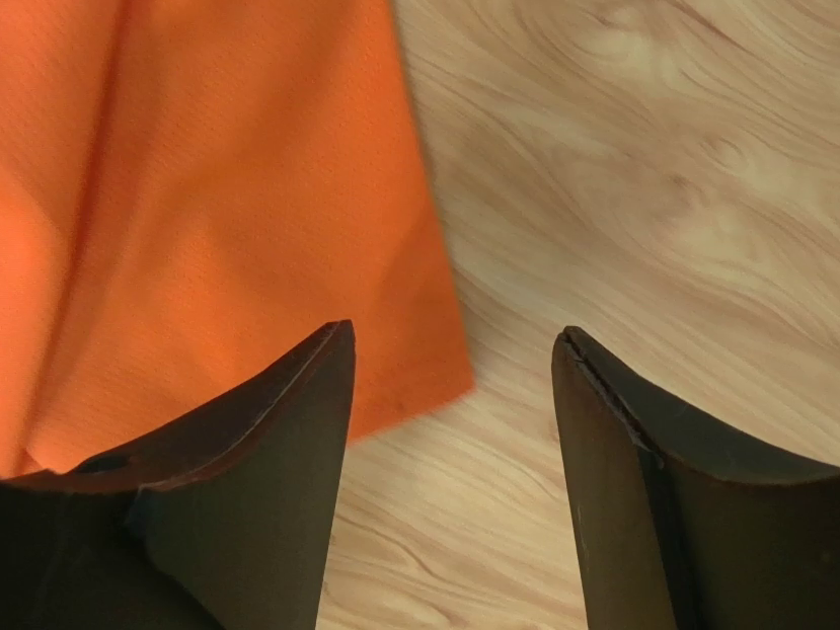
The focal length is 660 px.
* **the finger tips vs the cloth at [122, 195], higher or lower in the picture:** lower
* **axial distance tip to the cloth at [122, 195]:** 0.035 metres
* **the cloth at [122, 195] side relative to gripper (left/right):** left
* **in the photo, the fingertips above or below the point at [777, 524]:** above
